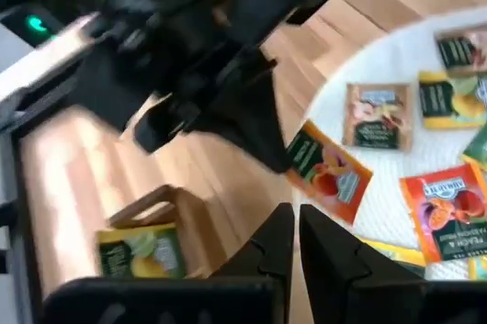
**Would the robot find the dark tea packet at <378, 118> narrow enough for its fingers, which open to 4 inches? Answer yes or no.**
yes

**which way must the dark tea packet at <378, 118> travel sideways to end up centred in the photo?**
left

